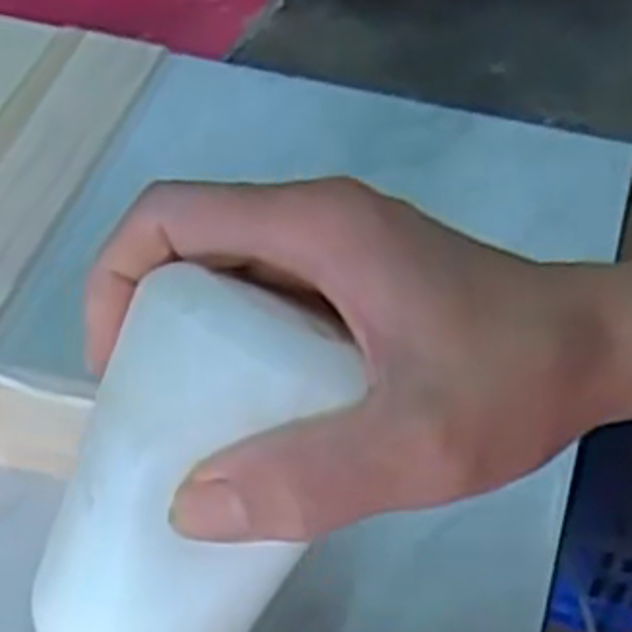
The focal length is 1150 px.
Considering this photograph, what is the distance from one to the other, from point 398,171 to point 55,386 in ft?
0.66

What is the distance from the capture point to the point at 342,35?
60.2 centimetres

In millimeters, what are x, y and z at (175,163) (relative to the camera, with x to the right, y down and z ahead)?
(-64, -69, 517)

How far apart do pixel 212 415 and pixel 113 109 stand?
317 mm

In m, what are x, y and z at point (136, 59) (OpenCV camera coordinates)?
(-0.089, -0.128, 0.565)

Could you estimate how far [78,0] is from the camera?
65.2cm

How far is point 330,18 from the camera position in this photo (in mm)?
617

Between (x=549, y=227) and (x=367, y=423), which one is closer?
(x=367, y=423)

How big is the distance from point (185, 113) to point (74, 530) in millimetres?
302

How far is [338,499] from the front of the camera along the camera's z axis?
248 mm

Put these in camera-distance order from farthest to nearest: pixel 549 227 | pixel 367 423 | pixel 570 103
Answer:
pixel 570 103
pixel 549 227
pixel 367 423

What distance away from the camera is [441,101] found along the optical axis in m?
0.55

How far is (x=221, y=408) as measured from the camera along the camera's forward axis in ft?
0.84

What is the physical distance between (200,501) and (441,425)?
0.181 ft

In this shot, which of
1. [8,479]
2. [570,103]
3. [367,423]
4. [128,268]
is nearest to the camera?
[367,423]

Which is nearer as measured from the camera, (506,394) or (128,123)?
(506,394)

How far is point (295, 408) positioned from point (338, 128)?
0.30 meters

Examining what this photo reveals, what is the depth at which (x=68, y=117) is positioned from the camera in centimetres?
53.8

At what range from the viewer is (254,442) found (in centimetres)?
25.6

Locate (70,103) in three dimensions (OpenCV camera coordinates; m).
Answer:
(-0.118, -0.102, 0.544)

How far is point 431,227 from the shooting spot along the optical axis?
28.5 cm

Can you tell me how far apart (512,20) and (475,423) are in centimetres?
39.1
